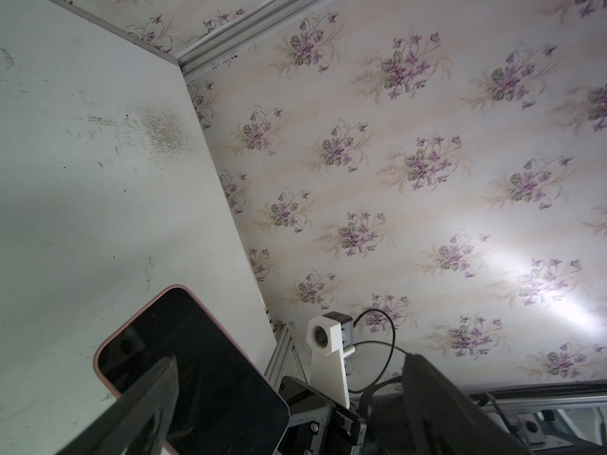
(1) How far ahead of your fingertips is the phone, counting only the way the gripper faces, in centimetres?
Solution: 5.4 centimetres in the pointing direction.
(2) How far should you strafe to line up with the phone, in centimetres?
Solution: That's 4.6 centimetres to the left.
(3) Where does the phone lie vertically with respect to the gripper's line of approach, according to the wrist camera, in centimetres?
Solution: About 12.5 centimetres down.
